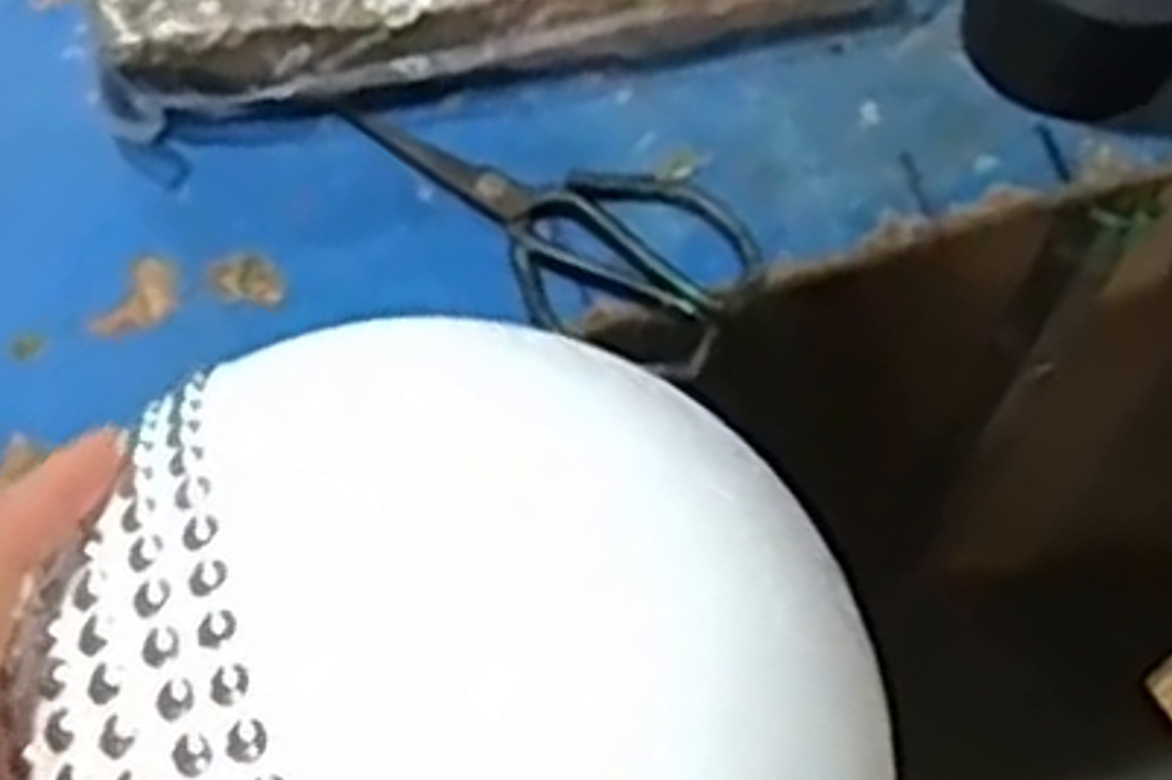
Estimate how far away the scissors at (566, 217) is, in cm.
78.4
